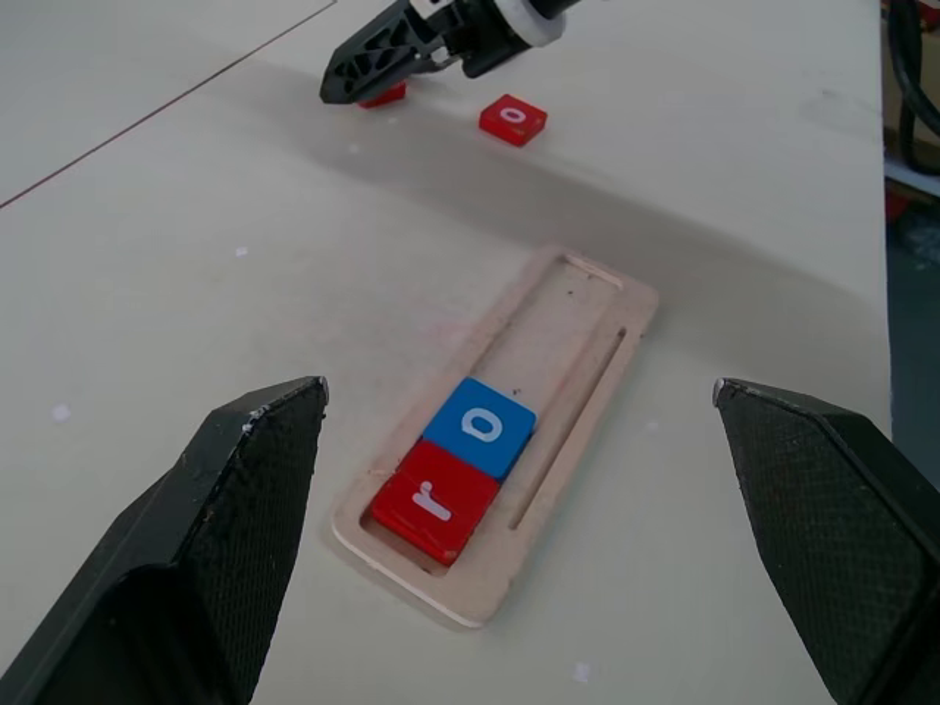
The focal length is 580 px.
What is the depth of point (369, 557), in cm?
17.1
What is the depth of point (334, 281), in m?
0.234
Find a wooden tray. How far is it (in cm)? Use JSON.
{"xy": [576, 354], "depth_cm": 22.8}
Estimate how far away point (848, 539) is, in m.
0.067
